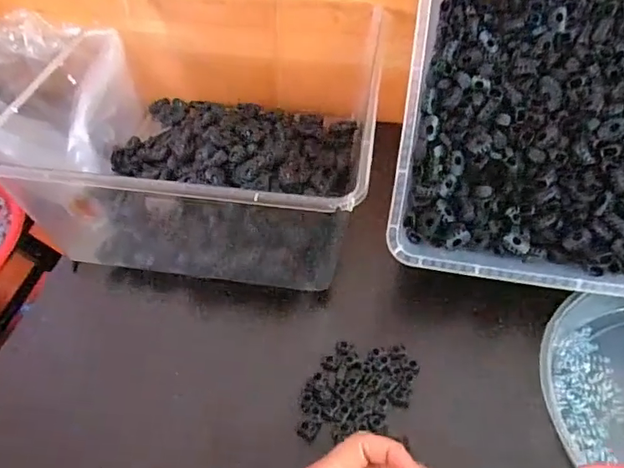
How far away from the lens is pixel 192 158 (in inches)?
20.23

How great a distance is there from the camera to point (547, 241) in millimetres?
434

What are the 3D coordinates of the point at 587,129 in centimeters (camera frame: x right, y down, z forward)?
(22.7, -8.6, 43.3)

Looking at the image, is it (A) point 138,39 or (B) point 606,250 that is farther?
(A) point 138,39

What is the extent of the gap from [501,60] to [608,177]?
0.14 meters

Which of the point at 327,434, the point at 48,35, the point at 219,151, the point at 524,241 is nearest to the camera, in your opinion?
the point at 327,434

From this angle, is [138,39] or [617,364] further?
[138,39]

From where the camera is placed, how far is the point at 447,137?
44.8 cm

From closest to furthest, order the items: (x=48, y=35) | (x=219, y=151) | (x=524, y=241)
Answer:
(x=524, y=241) → (x=219, y=151) → (x=48, y=35)

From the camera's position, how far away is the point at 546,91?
45.1 cm

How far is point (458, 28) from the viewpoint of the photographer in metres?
0.46

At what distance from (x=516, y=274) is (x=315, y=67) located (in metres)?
0.33

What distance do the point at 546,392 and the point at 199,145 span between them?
38.2 centimetres

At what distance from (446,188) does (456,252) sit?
55 mm

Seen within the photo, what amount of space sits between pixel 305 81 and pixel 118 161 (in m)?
0.23

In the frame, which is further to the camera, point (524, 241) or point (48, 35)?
point (48, 35)

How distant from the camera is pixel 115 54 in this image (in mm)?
576

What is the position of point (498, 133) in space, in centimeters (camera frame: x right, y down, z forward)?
(16.0, -8.6, 44.8)

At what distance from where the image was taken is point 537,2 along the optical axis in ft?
1.56

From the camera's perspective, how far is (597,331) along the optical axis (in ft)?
1.44

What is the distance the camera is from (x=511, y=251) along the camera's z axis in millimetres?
432

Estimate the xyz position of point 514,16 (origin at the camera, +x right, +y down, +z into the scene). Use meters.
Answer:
(0.183, -0.198, 0.476)

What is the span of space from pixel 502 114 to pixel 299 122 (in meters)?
0.24
